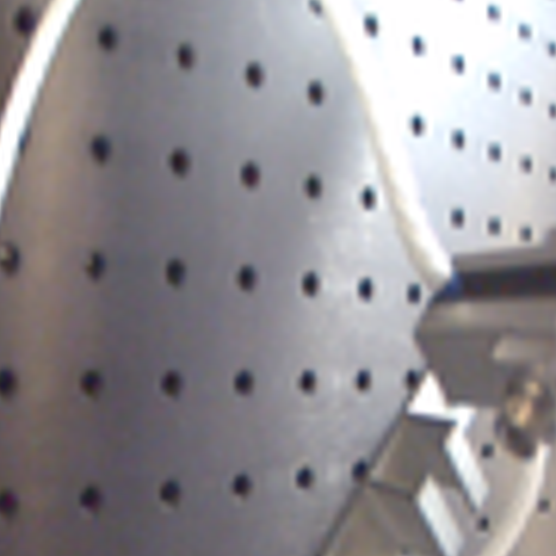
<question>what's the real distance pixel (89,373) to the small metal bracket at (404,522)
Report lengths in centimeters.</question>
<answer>11.6</answer>
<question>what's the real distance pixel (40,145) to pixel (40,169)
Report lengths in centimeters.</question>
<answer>0.5</answer>
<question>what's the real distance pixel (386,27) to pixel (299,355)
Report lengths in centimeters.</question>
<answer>10.0</answer>
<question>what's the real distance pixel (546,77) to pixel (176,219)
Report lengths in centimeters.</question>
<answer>20.7</answer>
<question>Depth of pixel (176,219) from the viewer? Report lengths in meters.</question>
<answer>0.192</answer>
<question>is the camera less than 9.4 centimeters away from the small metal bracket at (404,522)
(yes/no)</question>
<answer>No.</answer>
